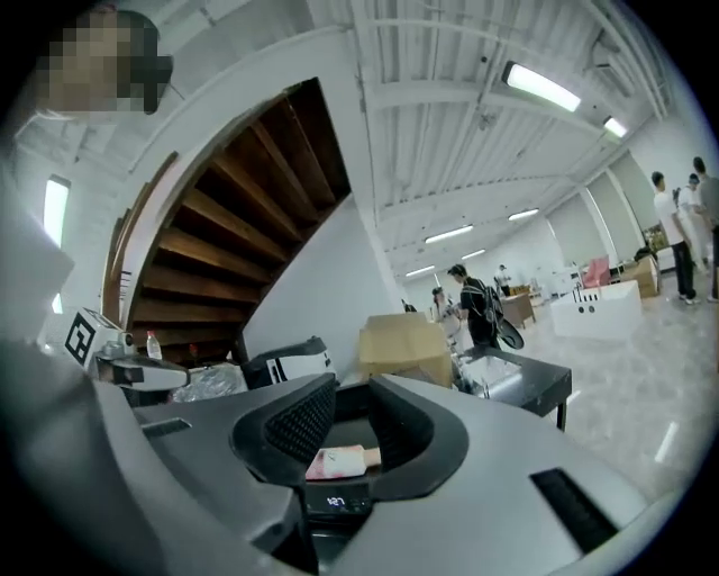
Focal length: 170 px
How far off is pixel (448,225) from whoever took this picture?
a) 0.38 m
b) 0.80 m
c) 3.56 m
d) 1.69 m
c
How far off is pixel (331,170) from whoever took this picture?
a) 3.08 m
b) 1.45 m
b
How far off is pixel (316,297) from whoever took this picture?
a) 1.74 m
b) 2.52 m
a
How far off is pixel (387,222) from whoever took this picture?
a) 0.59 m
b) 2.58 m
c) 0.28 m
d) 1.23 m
b
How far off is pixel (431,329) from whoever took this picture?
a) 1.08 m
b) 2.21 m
a
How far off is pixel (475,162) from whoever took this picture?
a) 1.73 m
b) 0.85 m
a
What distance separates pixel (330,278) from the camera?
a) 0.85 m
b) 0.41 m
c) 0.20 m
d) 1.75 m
d
